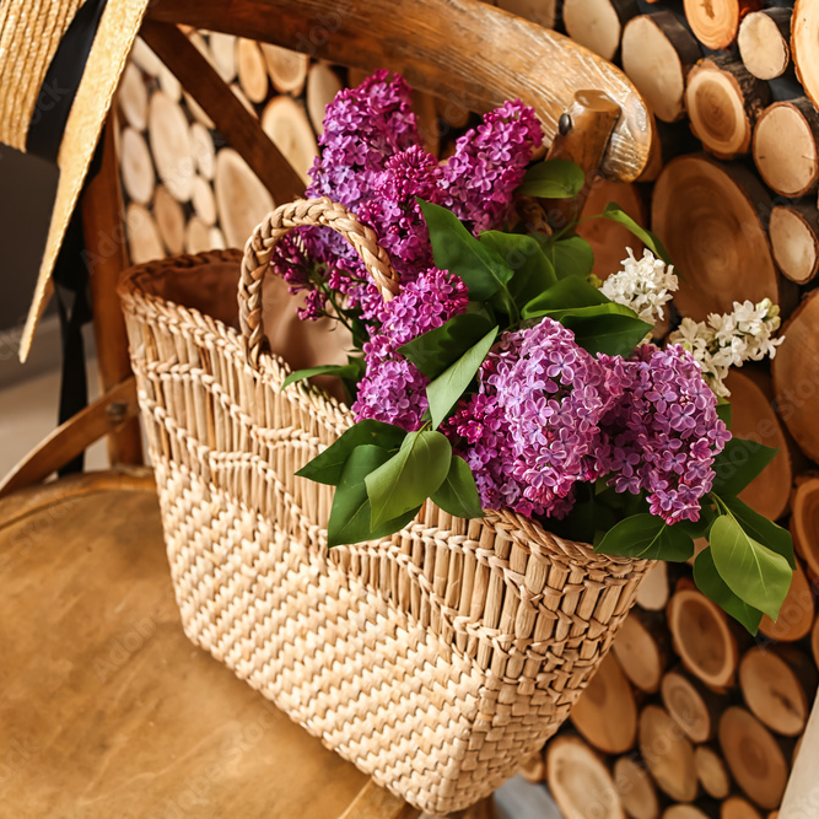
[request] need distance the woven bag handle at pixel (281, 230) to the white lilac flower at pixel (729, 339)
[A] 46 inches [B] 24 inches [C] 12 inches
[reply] C
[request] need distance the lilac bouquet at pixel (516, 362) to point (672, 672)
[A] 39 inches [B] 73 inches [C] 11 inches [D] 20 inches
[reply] D
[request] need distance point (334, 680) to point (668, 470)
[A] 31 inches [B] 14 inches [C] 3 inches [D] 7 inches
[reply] B
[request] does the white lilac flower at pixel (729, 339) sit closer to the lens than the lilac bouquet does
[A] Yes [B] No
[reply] B
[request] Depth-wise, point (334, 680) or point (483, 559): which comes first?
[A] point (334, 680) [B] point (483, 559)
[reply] B
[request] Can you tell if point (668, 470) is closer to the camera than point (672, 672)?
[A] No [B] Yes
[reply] B
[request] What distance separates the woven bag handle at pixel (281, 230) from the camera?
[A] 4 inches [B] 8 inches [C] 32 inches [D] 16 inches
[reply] C
